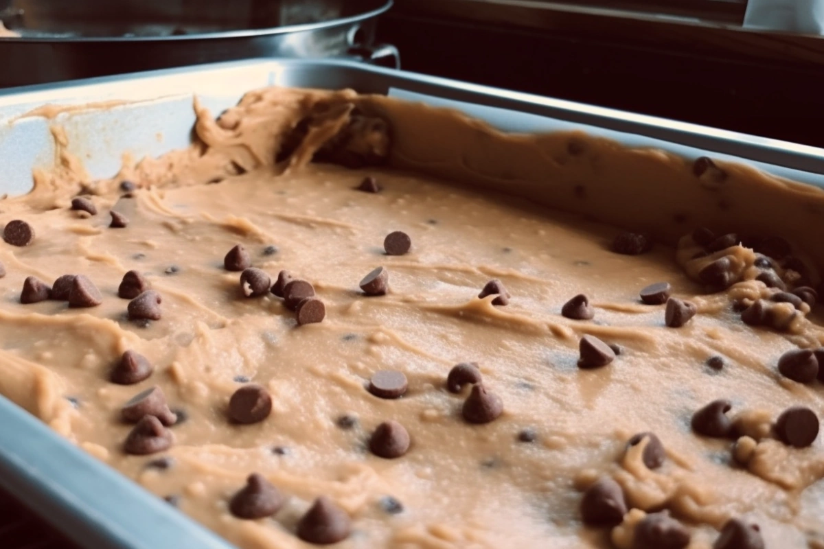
Estimate the distance from the camera to the chocolate chip at (256, 499). In m, please. Digits only. 0.24
Find the real distance, not the image one, between the spot at (476, 353) and the chocolate chip at (256, 499). In m, please. Digits only. 0.09
What's the length of the vector from the spot at (278, 384) to the spot at (614, 403) (m)? Digits only. 0.08
More than 0.4m between the camera and the spot at (614, 403)? Reply YES or NO. NO
What's the camera's distance to the spot at (636, 447) (m)? Digits only. 0.26
